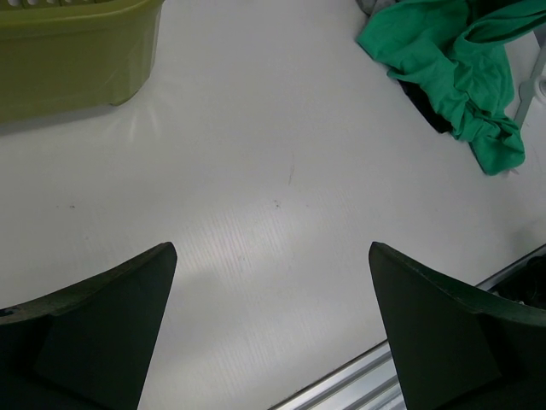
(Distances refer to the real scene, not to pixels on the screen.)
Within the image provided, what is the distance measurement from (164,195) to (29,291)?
0.149m

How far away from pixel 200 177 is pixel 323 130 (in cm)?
17.4

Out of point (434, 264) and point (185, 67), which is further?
point (434, 264)

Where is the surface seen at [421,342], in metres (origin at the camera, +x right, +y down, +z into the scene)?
(0.043, 0.039, 0.099)

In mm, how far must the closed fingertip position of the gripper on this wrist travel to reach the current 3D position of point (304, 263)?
254

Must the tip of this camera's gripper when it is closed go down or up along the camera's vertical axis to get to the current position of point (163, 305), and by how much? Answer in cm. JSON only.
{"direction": "down", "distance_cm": 2.2}

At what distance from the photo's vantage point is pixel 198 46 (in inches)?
15.58

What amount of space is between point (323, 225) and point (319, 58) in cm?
23.0

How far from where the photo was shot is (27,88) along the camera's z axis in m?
0.253

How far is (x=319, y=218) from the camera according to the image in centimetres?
41.3

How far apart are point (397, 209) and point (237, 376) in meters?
0.292

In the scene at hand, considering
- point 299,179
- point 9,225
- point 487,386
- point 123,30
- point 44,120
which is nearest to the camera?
point 487,386

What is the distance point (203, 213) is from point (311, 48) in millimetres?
271

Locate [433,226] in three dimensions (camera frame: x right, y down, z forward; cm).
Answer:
(22.6, 2.3, 47.3)

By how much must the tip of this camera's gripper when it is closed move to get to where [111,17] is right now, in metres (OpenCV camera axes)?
(-0.098, -0.135, 0.052)

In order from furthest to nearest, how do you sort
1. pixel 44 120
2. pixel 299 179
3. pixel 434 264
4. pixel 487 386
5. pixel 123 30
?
1. pixel 434 264
2. pixel 299 179
3. pixel 44 120
4. pixel 123 30
5. pixel 487 386

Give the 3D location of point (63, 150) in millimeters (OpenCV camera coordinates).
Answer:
(-209, -59, 328)

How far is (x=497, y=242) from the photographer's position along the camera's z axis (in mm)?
513

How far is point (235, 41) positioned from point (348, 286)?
33.4 cm

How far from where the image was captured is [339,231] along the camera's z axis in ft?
1.375

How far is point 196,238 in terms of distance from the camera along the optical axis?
1.176ft

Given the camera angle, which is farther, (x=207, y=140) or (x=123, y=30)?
(x=207, y=140)

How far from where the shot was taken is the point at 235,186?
1.255 feet

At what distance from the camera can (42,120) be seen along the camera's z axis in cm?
32.6

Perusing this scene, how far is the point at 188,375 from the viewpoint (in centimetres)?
33.3

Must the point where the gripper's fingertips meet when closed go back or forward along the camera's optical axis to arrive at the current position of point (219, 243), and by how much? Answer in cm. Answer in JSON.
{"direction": "forward", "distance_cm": 21.6}

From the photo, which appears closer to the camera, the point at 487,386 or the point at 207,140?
the point at 487,386
